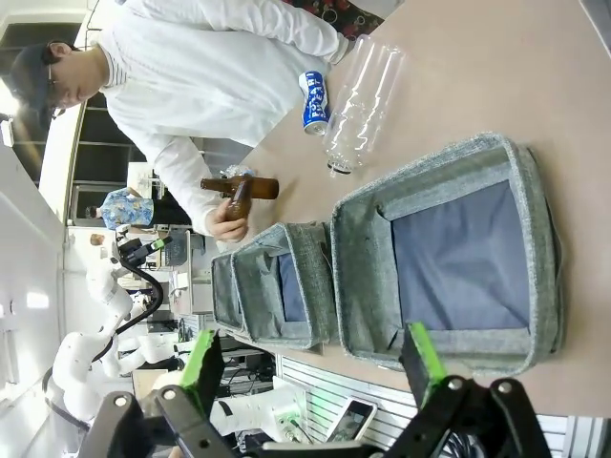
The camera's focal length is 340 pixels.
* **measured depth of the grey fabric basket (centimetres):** 49
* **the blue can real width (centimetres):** 5
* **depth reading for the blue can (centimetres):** 64
